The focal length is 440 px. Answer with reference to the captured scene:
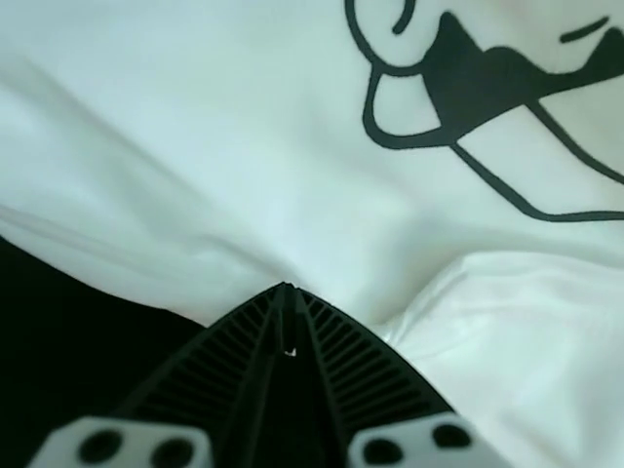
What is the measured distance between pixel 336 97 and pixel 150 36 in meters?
0.051

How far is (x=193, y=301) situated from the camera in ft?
0.450

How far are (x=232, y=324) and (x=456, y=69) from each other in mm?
90

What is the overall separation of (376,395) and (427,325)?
0.178ft

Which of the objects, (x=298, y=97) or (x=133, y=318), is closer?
(x=298, y=97)

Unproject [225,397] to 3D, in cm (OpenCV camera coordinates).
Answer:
(-1.6, 3.4, 8.8)

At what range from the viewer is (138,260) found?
13.6 cm

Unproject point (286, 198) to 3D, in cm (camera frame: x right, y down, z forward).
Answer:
(-0.6, -0.9, 12.9)

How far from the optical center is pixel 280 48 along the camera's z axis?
4.64 inches

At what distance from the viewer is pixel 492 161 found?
12.4cm

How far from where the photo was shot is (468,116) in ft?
0.405

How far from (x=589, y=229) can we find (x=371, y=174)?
0.215 ft

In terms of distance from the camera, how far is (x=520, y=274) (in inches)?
5.20

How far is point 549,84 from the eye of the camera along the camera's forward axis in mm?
120

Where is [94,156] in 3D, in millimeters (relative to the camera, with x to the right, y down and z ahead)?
(-61, -20, 126)

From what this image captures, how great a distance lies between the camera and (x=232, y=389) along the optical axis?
0.090 meters

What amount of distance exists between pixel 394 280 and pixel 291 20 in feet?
0.262

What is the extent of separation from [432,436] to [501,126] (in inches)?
3.39

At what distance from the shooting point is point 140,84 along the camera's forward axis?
11.9 centimetres
